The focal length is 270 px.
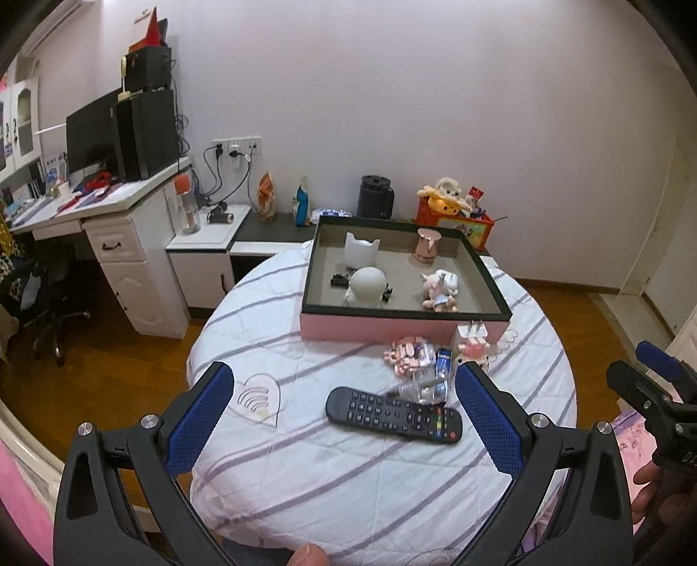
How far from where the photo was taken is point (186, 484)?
63.3 cm

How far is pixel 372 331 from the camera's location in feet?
1.054

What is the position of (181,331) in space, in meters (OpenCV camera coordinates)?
(-0.774, 0.218, 1.120)

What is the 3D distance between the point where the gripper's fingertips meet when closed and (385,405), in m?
0.163

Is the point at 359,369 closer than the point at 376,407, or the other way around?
the point at 376,407

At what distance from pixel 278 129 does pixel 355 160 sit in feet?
1.256

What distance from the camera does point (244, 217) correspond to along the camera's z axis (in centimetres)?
116.2

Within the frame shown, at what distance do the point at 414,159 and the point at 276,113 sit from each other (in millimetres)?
664

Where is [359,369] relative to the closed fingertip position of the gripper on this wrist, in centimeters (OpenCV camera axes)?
(2.0, 6.2, 17.3)

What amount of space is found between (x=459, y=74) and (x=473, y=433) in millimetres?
1331

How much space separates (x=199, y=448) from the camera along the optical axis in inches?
2.78

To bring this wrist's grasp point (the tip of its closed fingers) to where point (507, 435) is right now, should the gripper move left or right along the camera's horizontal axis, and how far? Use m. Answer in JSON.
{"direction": "right", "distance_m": 0.051}

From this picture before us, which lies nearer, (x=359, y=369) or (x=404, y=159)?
(x=359, y=369)

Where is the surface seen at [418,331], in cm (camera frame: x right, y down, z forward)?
(9.4, 5.6, 32.0)

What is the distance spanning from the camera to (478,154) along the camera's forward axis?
109.2 cm

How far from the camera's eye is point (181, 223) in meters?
0.993

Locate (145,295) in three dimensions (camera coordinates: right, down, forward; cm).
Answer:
(-83.9, 4.0, 92.3)

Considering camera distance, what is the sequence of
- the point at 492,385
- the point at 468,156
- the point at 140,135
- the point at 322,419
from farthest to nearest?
1. the point at 468,156
2. the point at 140,135
3. the point at 322,419
4. the point at 492,385

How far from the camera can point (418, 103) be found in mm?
955

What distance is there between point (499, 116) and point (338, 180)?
888 millimetres

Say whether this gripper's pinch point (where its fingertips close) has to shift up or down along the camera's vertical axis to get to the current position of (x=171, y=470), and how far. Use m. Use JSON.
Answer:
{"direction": "down", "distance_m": 0.019}

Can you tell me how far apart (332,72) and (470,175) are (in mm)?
824

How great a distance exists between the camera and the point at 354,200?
125.6 centimetres

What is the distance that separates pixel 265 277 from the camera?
41.5 cm

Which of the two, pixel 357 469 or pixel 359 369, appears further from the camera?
pixel 359 369

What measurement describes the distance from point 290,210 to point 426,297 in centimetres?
102.6

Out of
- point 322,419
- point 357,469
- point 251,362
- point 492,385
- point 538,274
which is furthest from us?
point 538,274
